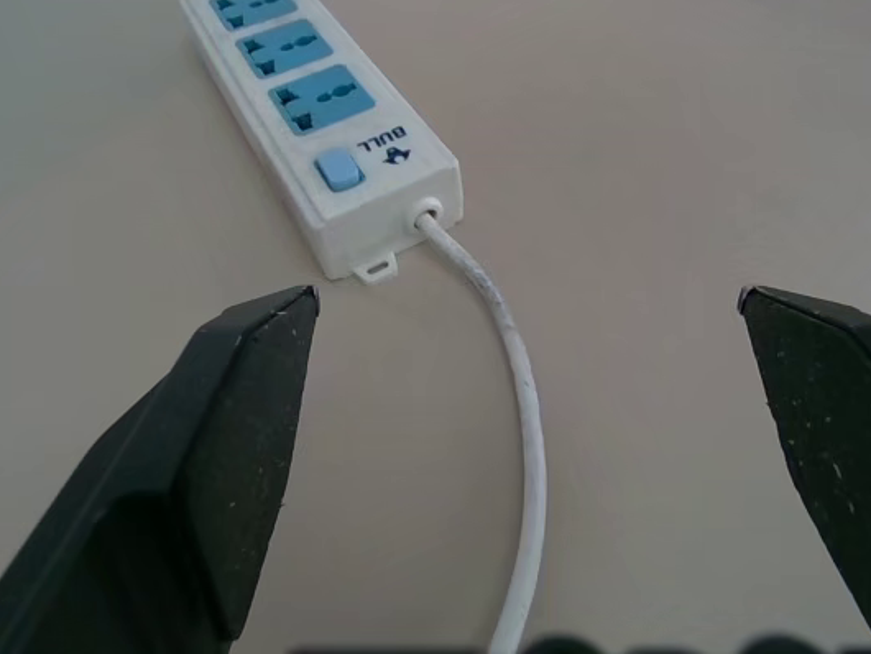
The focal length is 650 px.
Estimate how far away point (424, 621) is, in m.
0.165
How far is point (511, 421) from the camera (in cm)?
20.1
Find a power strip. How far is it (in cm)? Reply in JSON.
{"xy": [357, 165], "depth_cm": 22.1}
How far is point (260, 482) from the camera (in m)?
0.075
